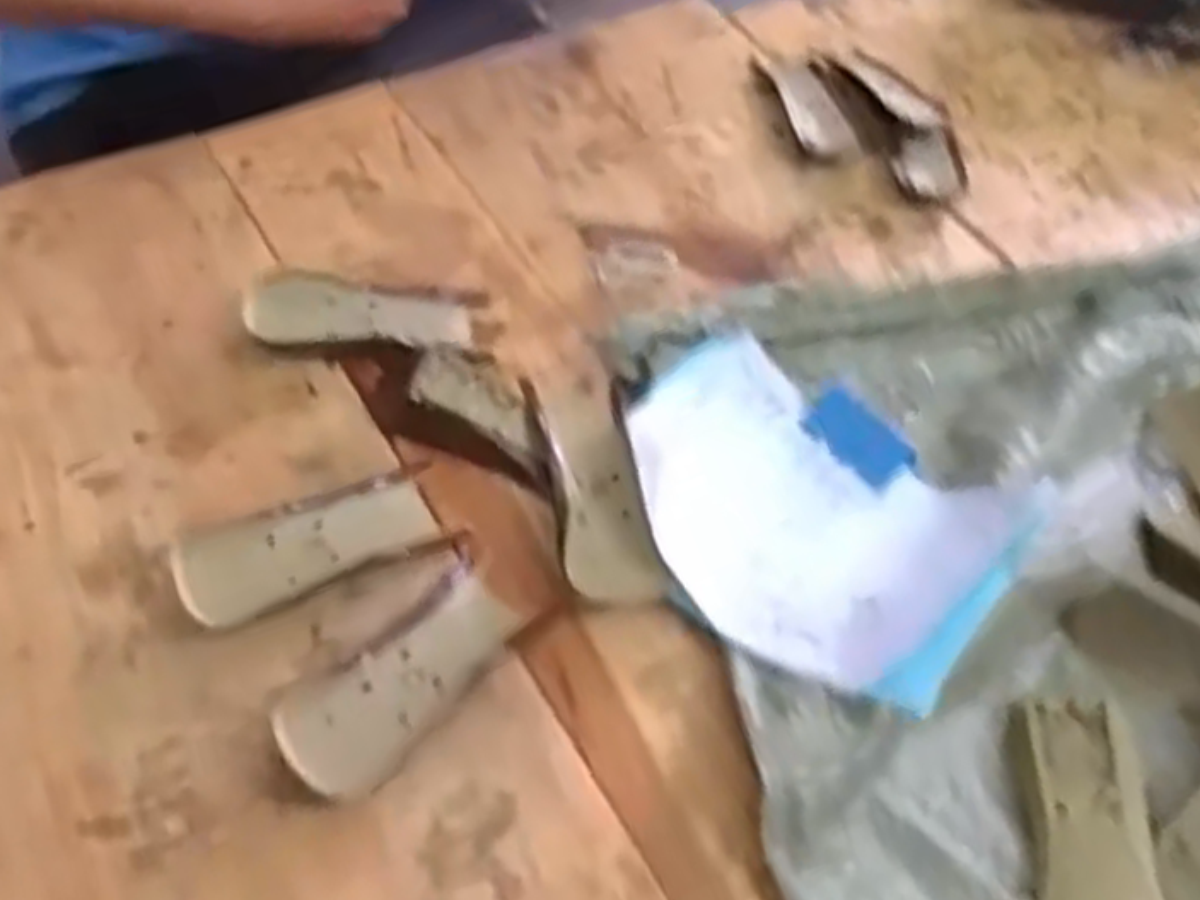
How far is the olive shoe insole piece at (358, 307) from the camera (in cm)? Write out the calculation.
Edge pixels: (242, 308), (473, 310)
True size ≈ 11.6 cm
Size in pixels = √((473 - 242)² + (310 - 308)²) = 231 px
Focal length ≈ 1170 px
Distance = focal length · true size / size in pixels = 1170 · 11.6 / 231 = 58.8 cm
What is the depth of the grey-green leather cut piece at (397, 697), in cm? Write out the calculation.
Edge pixels: (289, 769), (511, 608)
True size ≈ 10.9 cm
Size in pixels = √((511 - 289)² + (769 - 608)²) = 274 px
Distance = focal length · true size / size in pixels = 1170 · 10.9 / 274 = 46.5 cm
